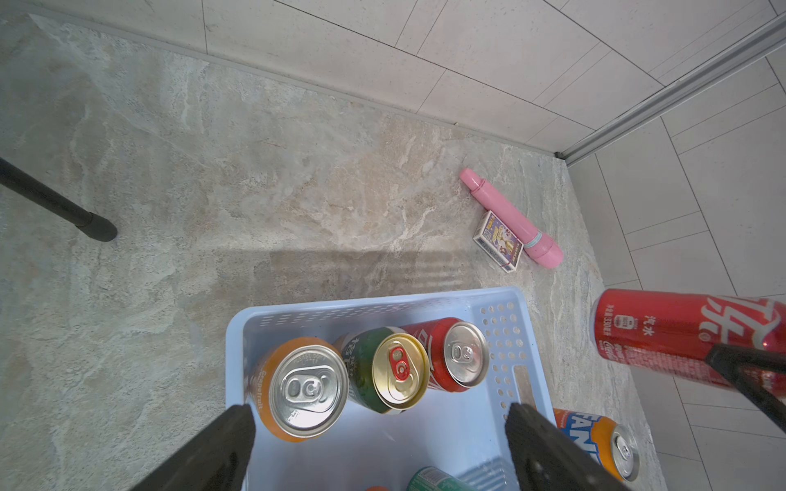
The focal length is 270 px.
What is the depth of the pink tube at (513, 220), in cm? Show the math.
True size ≈ 22.9 cm
Endpoints: (463, 170), (558, 265)
Size in pixels = √((558 − 463)² + (265 − 170)²) = 134 px
Distance from the camera = focal length × true size / size in pixels = 270 × 22.9 / 134 = 46.1 cm
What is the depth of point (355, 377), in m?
0.215
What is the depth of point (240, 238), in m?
0.293
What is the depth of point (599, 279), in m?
0.598
